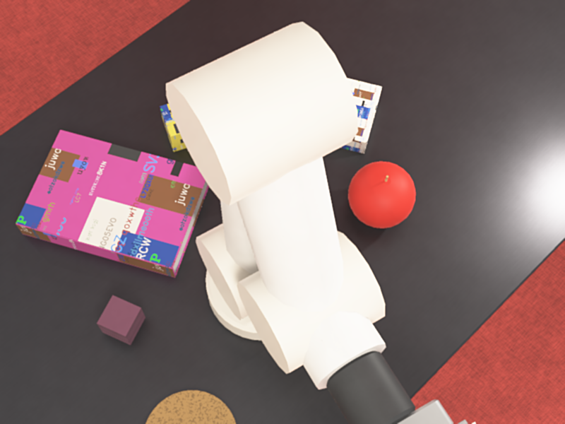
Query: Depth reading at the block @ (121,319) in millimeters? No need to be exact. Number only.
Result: 828
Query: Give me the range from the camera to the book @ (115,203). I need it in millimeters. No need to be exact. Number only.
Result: 891
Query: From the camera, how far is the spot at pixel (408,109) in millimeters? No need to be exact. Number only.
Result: 985
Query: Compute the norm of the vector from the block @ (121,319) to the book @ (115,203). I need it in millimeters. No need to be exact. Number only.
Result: 139
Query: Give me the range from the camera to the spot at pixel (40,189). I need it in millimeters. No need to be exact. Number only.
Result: 896
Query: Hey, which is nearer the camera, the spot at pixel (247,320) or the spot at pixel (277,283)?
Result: spot at pixel (277,283)
